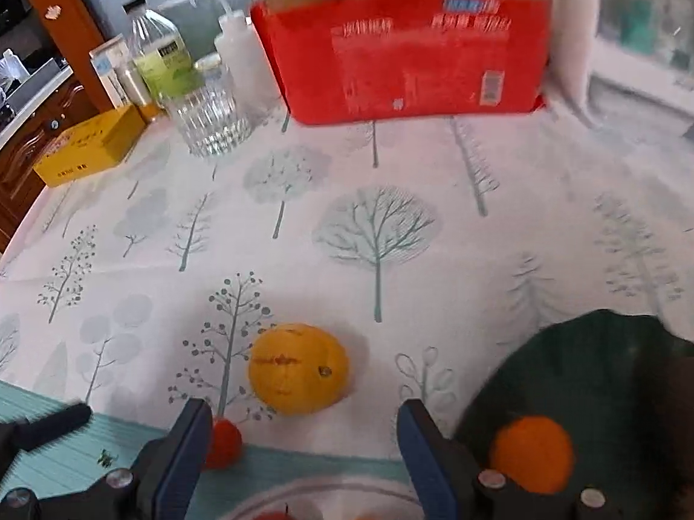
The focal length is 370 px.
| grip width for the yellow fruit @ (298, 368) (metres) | 0.056 |
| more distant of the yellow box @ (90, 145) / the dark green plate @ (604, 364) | yellow box |
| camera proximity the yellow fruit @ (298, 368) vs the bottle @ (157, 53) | yellow fruit |
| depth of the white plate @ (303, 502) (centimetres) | 19.2 |
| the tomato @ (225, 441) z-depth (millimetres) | 199 |
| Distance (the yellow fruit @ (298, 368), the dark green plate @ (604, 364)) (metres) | 0.186 |
